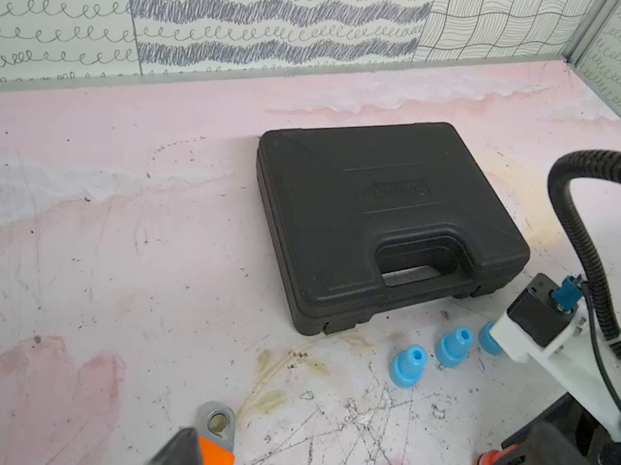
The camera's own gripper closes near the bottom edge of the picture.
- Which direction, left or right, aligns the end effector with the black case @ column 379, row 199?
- It's right for the black case.
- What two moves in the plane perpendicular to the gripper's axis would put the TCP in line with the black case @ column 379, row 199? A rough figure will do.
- Move 1 centimetre to the right and 8 centimetres down.
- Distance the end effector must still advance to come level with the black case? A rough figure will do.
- The black case is 30 centimetres ahead.
